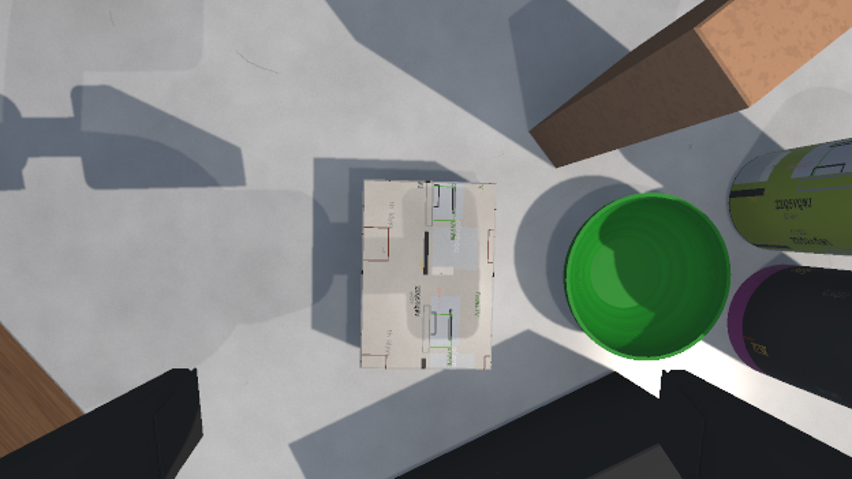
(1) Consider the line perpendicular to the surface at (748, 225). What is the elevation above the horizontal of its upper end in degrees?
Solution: 0 deg
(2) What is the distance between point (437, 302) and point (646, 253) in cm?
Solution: 12 centimetres
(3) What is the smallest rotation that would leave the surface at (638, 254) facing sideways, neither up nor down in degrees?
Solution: 90 deg
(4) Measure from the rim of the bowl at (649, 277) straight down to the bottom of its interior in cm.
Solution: 3 centimetres
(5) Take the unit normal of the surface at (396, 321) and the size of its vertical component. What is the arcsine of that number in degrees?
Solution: 90 deg
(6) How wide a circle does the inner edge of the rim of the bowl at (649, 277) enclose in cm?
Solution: 8 centimetres
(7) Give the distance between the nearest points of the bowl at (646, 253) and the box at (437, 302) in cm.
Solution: 4 centimetres
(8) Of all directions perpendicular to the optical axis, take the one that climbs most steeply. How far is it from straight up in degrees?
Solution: 86 deg
